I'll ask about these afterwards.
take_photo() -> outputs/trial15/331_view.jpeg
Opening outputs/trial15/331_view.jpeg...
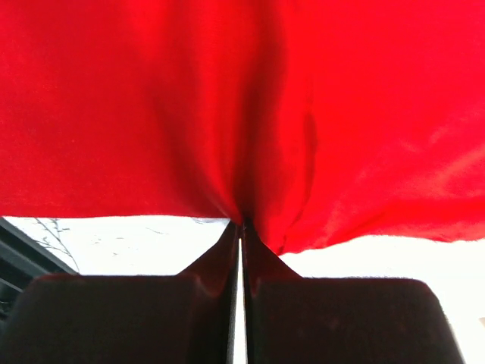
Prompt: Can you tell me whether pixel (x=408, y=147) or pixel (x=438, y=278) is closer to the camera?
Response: Pixel (x=408, y=147).

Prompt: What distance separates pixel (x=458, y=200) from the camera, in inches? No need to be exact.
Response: The depth is 6 in.

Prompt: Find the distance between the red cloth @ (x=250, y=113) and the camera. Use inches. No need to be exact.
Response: 4 in, roughly.

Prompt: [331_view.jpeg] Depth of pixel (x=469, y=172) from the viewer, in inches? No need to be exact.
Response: 6 in from the camera.

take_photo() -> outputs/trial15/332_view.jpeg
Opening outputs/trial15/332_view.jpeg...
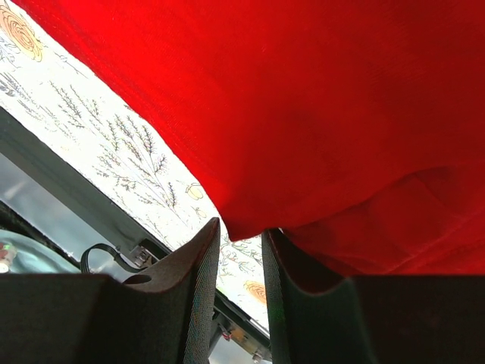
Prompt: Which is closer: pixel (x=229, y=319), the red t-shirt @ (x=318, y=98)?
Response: The red t-shirt @ (x=318, y=98), it seems.

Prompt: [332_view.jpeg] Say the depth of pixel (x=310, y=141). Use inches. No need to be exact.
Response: Estimated at 4 in.

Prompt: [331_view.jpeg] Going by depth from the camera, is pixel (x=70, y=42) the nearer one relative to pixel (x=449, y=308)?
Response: yes

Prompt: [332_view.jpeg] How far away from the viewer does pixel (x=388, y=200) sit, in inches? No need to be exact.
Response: The camera is 4 in from pixel (x=388, y=200).

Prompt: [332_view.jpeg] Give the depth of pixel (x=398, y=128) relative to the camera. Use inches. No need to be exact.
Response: I'd estimate 3 in.

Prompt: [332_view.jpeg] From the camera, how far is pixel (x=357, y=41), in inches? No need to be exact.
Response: Around 3 in.

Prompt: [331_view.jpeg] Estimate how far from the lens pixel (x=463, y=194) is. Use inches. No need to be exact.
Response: Close to 6 in.

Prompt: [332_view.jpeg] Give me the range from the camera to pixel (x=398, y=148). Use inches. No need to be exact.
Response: I'd say 3 in.

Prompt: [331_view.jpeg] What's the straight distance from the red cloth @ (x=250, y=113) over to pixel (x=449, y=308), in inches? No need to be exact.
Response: Somewhere around 12 in.

